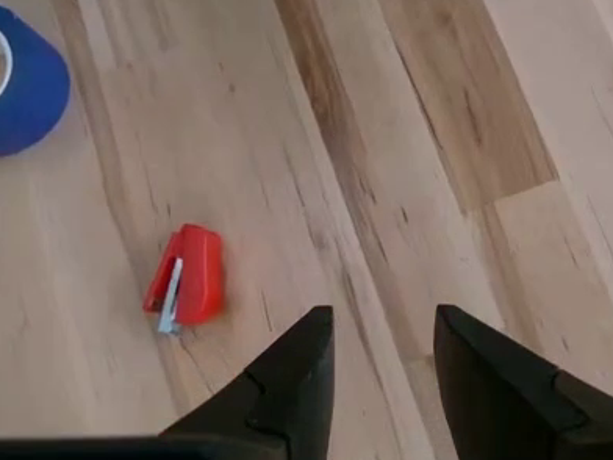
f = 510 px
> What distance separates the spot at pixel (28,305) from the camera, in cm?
Close to 22.7 cm.
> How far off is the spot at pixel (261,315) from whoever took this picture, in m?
The depth is 0.213 m.
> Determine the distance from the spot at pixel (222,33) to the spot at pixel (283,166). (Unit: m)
Straight line: 0.071 m.
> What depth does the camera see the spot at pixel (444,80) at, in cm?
The depth is 21.8 cm.
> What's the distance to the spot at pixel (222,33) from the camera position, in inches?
Its depth is about 9.3 in.
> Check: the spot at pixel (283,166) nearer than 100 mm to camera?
Nope.
